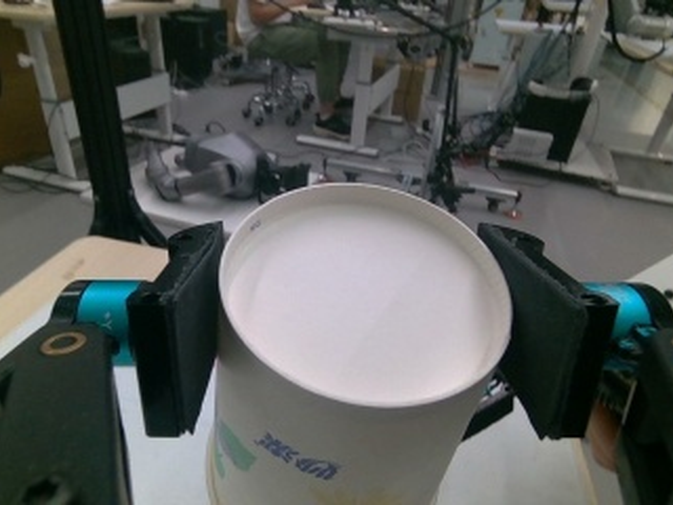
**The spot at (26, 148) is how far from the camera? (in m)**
2.137 m

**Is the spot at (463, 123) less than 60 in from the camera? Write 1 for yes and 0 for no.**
0

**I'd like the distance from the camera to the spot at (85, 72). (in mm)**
1066 mm

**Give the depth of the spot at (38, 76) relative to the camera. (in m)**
1.734 m

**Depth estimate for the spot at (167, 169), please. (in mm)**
2005 mm

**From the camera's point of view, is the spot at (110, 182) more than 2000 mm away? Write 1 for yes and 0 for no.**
0

